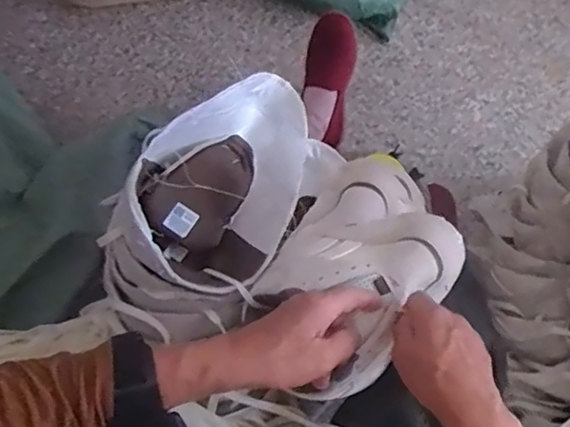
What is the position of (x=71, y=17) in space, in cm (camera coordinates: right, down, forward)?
(-41.8, -38.4, 114.8)

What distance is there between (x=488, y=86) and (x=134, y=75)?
2.234 feet

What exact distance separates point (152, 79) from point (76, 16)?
199 mm

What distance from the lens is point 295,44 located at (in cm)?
116.0

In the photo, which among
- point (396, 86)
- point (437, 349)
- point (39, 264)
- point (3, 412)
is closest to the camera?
point (3, 412)

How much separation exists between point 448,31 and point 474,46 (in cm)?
5.9

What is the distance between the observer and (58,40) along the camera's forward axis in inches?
45.32

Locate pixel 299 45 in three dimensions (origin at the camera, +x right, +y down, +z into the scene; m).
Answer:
(0.029, -0.333, 1.160)

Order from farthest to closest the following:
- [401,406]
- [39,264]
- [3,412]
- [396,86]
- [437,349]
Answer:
[396,86] → [39,264] → [401,406] → [437,349] → [3,412]

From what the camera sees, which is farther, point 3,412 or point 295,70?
point 295,70

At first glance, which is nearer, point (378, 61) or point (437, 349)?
point (437, 349)

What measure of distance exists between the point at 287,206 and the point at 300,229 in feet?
0.215

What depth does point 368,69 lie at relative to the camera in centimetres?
113.0

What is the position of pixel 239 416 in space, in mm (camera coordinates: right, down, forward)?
(-45, 200, 577)

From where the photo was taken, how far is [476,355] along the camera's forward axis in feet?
1.476

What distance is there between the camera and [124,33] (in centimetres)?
116.9

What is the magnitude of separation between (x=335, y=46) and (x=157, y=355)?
687 mm

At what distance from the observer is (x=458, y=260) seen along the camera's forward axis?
0.542 metres

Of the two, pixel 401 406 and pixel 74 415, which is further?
pixel 401 406

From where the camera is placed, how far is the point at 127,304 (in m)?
0.545

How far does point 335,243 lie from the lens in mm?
558

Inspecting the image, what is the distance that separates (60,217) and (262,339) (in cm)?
50.2

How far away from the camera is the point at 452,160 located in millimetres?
1075
